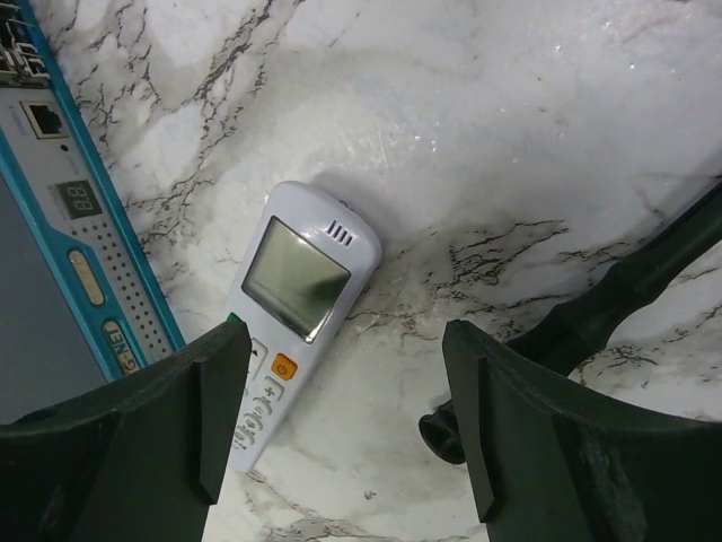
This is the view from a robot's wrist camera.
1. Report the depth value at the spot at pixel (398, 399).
18.8 cm.
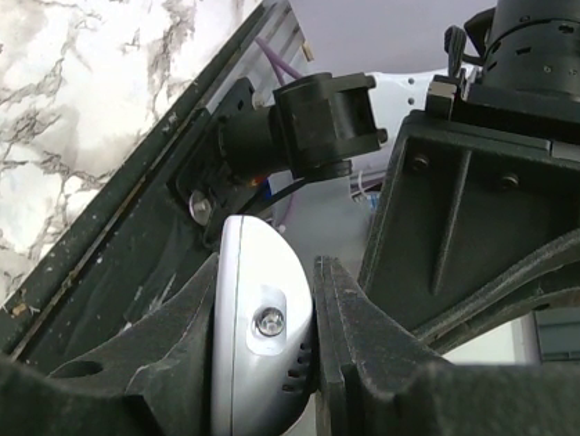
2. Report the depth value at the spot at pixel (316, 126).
44.0 cm.
